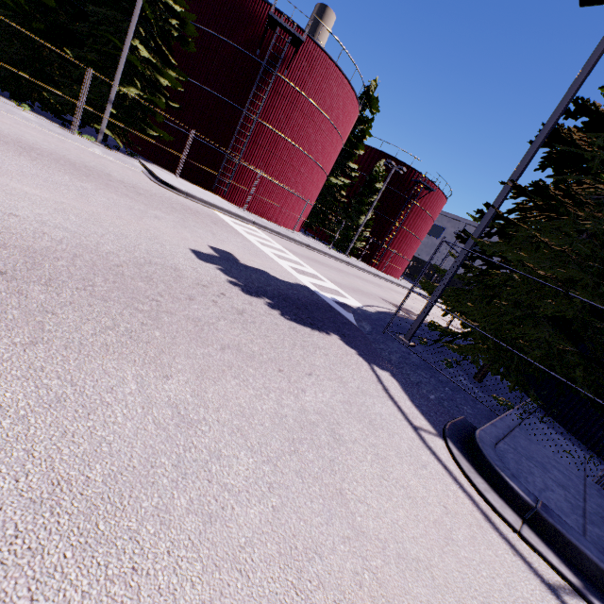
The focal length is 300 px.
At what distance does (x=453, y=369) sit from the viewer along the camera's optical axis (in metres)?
9.16

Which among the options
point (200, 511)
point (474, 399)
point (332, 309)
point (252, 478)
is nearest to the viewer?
point (200, 511)

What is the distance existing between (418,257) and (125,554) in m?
72.2

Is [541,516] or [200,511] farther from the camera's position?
[541,516]

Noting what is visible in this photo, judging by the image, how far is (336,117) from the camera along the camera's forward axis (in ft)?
80.5

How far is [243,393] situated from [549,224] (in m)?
9.44

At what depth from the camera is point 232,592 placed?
5.83 ft

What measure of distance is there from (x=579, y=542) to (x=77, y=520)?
16.8ft

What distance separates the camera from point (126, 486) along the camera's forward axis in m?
2.01

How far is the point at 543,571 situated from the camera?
10.6ft

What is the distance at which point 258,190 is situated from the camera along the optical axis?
23.5 meters

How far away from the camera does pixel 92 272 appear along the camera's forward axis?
427 cm

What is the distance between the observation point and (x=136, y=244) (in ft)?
19.8

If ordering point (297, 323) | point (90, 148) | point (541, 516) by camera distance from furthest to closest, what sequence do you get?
point (90, 148) > point (297, 323) > point (541, 516)

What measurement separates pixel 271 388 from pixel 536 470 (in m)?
4.62

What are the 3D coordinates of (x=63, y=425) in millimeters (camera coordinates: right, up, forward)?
(-1712, -885, 2170)

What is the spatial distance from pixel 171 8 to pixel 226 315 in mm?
21445

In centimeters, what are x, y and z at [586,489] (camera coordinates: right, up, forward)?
(491, -323, 521)

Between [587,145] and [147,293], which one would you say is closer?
[147,293]

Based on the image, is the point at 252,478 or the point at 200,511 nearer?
the point at 200,511

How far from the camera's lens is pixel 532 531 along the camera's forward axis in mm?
3662

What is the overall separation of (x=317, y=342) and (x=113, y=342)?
146 inches

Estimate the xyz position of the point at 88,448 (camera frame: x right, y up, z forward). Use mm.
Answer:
(-1492, -1024, 2107)
